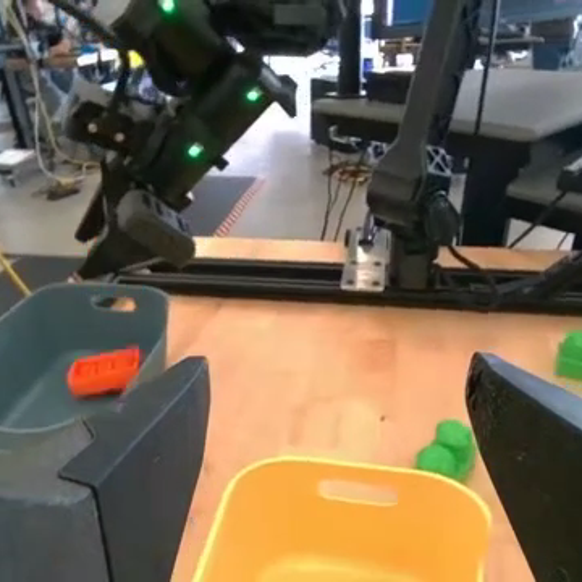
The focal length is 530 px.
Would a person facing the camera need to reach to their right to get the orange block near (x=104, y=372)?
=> Yes
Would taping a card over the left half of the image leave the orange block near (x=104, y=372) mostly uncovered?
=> No
